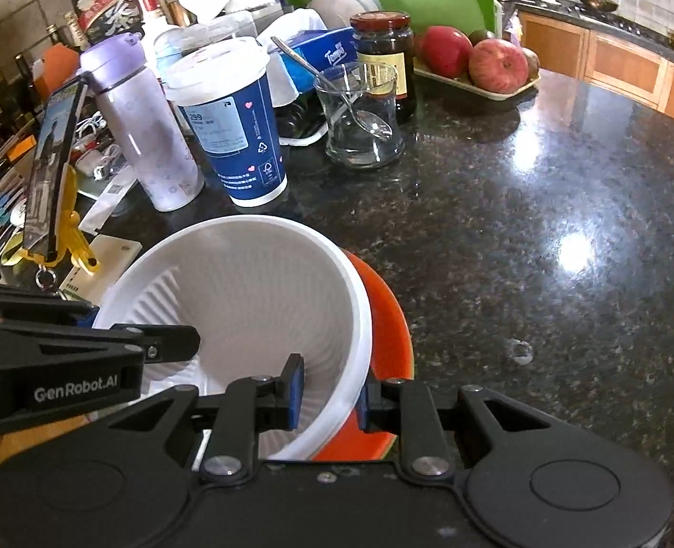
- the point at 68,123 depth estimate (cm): 20
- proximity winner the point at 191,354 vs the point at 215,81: point at 191,354
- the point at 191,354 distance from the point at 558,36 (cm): 257
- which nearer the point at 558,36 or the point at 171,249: point at 171,249
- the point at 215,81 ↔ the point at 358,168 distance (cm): 16
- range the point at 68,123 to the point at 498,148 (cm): 41
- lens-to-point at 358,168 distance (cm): 33
